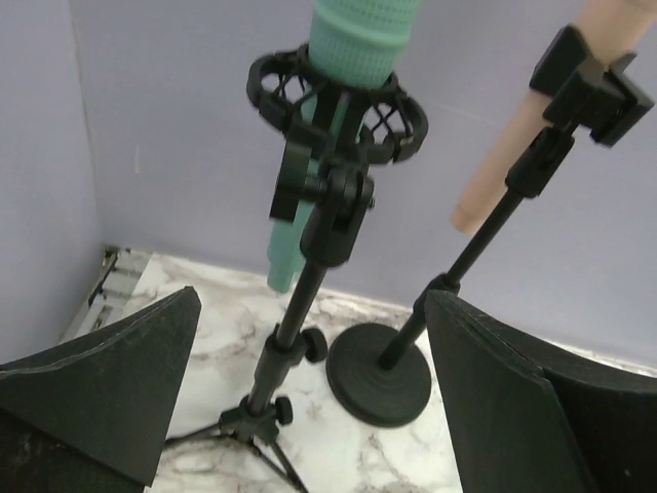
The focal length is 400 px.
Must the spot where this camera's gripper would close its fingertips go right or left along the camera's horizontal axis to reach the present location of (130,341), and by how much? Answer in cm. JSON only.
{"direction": "left", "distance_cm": 4.3}

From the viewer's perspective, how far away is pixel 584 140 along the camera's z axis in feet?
1.08

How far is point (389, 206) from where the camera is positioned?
1.278 feet

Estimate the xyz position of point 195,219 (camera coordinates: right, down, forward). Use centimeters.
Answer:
(-13.9, -3.3, 41.1)

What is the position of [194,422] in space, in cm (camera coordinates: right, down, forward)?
(-11.2, 14.0, 32.6)

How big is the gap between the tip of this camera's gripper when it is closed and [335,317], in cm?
29.9

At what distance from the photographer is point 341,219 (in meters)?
0.15

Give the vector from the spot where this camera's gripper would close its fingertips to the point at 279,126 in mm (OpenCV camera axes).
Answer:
(-16, -73, 26)

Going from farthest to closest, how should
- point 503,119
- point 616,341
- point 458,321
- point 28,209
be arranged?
point 616,341 → point 503,119 → point 28,209 → point 458,321

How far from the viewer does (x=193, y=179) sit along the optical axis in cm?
37.7

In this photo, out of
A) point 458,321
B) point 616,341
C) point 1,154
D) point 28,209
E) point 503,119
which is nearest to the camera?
point 458,321

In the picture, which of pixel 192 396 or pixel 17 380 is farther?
pixel 192 396

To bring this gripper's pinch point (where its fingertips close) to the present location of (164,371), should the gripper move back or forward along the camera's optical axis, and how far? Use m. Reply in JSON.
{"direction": "back", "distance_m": 0.031}

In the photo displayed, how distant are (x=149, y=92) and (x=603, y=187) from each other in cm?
39.8

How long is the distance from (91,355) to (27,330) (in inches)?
11.83

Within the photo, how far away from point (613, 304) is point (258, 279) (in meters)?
0.41

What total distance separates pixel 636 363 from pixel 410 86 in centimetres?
51.0

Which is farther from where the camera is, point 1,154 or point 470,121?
point 470,121

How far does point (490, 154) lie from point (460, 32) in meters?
0.09

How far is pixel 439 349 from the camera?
0.13 m

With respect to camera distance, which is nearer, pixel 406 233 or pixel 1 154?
pixel 1 154

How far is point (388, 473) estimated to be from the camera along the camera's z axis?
0.34 m

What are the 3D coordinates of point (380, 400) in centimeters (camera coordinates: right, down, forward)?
(4.6, 13.9, 37.4)

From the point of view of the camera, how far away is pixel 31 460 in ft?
0.22

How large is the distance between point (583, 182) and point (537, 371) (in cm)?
34.7

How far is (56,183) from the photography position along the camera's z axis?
0.32 m

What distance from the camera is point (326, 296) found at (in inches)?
18.14
